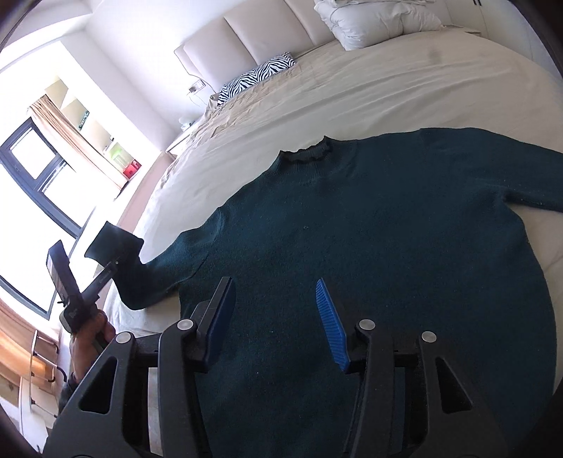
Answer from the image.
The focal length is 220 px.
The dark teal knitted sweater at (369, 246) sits 20.8 cm from the camera.
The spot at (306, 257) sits 24.3 cm from the camera.
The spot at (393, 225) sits 20.7 cm from the camera.
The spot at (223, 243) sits 33.7 cm from the camera.
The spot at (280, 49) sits 119.3 cm from the camera.
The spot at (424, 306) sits 14.6 cm from the camera.
